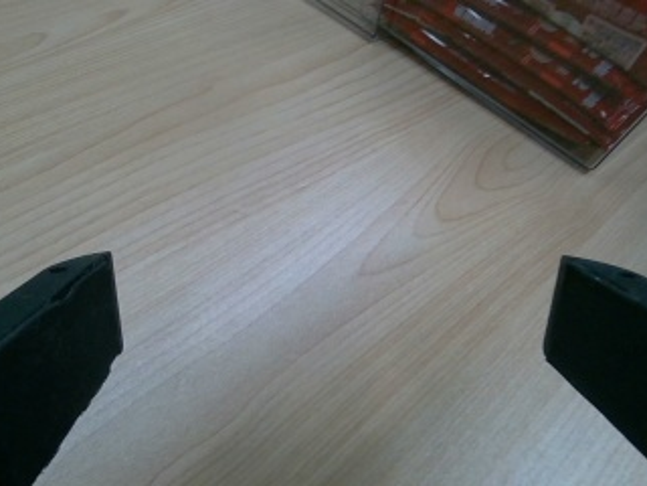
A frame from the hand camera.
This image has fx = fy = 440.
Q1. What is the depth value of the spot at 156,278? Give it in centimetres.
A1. 15.4 centimetres.

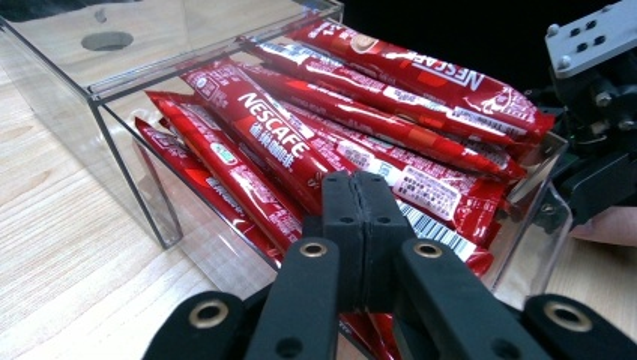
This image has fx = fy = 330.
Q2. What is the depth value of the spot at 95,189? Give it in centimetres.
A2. 22.4 centimetres.

